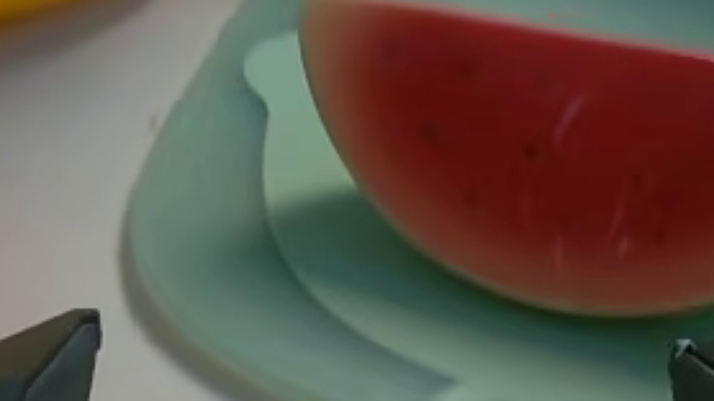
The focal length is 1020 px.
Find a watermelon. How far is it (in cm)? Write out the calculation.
Pixel: (594, 176)
Edges: (586, 312), (631, 43)
Size in the image = √((631 − 586)² + (312 − 43)²) = 273 px
True size ≈ 5.7 cm
Depth = focal length × true size / size in the image = 1020 × 5.7 / 273 = 21.3 cm
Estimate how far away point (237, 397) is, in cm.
21.9
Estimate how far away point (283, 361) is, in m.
0.22
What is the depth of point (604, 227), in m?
0.21
